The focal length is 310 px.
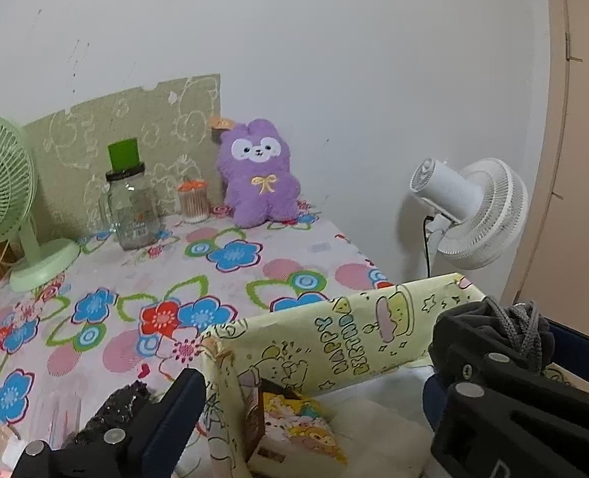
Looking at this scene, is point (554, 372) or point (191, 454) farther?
point (191, 454)

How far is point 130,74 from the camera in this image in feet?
1.609

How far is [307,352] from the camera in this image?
0.194 meters

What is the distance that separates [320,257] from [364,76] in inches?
18.12

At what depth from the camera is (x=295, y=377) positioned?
0.200 metres

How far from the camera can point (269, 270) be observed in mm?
413

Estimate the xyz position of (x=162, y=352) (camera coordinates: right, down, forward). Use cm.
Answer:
(-13.8, 11.1, 28.4)

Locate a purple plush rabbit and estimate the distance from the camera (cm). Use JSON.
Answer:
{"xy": [258, 173], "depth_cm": 53.4}

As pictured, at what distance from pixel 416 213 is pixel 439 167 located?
0.816 ft

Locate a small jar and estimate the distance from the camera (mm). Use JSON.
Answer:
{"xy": [194, 200], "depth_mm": 561}

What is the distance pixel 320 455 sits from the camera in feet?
0.419

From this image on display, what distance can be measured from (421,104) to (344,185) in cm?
30.0

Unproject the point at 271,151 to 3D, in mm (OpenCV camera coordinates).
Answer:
(-43, -160, 555)

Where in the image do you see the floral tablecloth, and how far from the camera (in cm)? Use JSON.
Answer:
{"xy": [106, 309], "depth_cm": 34.8}

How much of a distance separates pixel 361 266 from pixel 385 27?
0.579 meters

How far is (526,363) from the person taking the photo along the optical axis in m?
0.067

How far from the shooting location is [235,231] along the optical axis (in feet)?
1.747

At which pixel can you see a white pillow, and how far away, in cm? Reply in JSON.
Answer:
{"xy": [370, 472], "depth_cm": 14.0}

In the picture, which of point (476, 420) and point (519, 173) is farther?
point (519, 173)

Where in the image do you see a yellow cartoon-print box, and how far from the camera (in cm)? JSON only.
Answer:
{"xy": [360, 340], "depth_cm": 20.6}

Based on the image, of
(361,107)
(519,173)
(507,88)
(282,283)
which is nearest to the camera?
(282,283)

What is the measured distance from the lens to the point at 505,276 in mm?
1076
